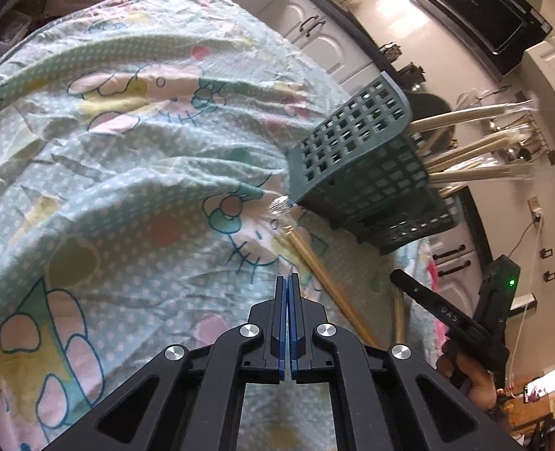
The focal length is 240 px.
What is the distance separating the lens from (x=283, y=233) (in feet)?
0.573

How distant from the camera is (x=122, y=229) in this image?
97 millimetres

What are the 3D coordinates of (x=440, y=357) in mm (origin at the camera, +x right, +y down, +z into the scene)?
(190, 154, 197)

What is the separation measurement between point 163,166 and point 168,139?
2.8 centimetres

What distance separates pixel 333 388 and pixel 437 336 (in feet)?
1.538

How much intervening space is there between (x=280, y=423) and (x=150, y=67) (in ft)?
0.887

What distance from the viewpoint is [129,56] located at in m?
0.127

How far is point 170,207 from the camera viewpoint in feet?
0.386

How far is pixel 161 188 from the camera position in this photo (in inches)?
4.24

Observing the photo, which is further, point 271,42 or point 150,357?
point 271,42

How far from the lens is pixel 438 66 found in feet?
2.944

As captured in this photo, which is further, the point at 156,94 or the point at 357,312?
the point at 357,312

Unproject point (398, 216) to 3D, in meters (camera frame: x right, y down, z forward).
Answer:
(0.122, -0.009, 0.219)

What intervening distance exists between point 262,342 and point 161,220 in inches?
3.13

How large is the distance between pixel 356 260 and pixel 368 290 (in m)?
0.035

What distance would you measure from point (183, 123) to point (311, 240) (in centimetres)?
13.5

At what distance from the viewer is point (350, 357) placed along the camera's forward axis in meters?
0.064

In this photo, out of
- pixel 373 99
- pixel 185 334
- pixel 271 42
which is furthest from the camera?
pixel 271 42

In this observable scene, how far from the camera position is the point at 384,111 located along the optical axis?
0.143m

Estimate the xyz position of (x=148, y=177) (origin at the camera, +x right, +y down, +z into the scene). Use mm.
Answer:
(-63, -23, 102)

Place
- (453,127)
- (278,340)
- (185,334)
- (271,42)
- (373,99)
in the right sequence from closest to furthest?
1. (278,340)
2. (185,334)
3. (373,99)
4. (453,127)
5. (271,42)

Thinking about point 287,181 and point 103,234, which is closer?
point 103,234

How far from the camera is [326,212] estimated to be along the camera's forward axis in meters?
0.211
